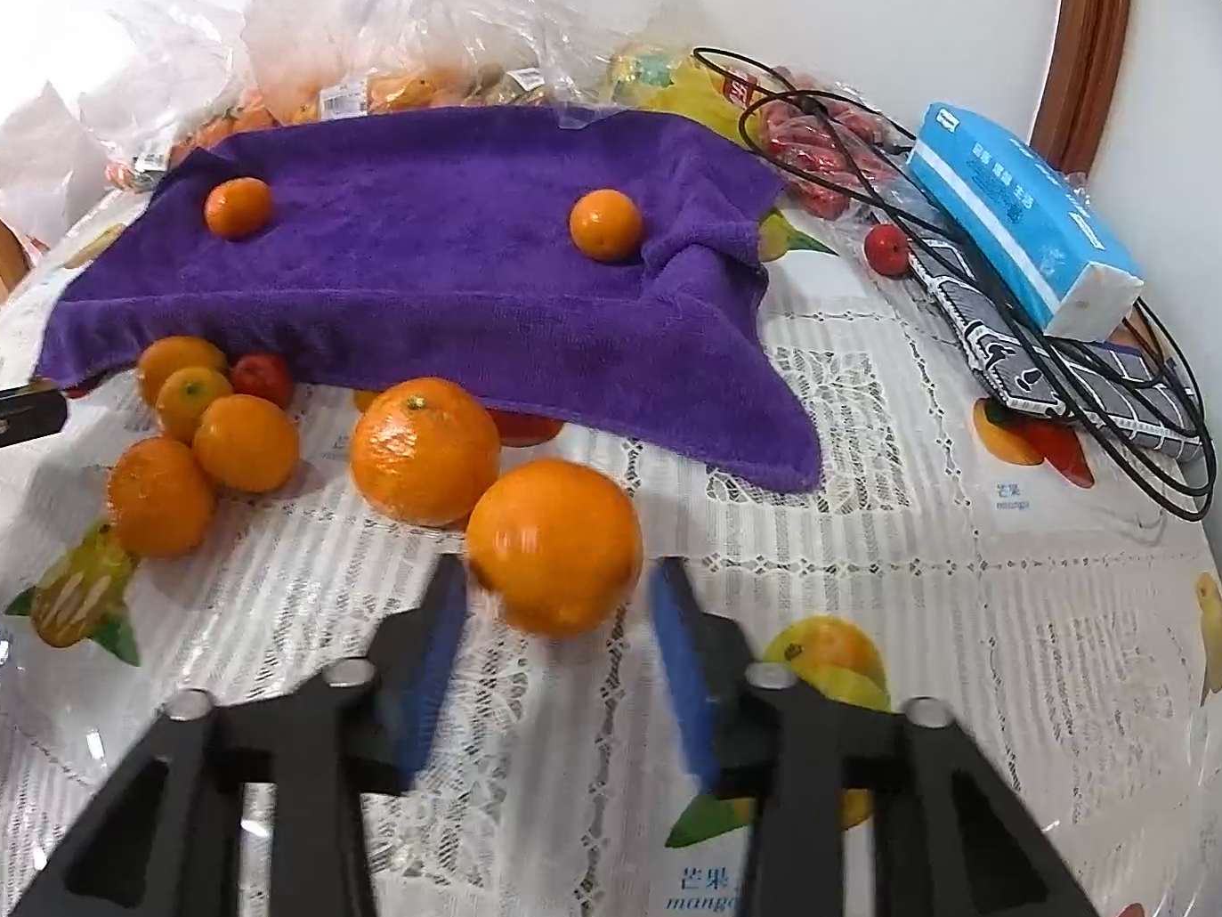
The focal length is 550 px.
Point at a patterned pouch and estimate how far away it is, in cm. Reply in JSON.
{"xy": [1022, 360], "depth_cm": 17.9}
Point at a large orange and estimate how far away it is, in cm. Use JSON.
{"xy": [554, 543], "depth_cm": 11.2}
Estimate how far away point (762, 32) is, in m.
0.361
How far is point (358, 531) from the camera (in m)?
0.160
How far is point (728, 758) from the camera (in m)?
0.066
